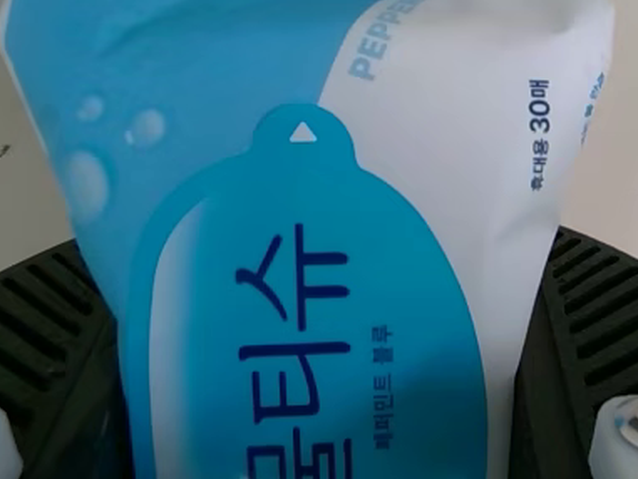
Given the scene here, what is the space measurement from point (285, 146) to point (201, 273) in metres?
0.02

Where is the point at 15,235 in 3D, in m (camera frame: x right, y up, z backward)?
(-0.069, 0.001, -0.156)

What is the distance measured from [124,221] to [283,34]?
0.03 m

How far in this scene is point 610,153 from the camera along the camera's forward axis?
170 mm

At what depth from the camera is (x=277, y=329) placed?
0.09 meters

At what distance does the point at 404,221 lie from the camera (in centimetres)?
8.4

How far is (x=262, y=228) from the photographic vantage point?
0.275 feet

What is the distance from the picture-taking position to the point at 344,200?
3.28 inches

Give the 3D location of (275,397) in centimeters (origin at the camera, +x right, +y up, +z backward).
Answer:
(-0.5, -2.0, -8.8)

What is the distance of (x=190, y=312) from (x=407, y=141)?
0.04m

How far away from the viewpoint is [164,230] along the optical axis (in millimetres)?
84

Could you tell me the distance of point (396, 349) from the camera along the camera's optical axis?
0.285ft

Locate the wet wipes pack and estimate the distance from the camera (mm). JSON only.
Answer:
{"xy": [313, 285], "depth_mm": 85}

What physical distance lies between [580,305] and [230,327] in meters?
0.05

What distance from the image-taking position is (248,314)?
0.281 ft
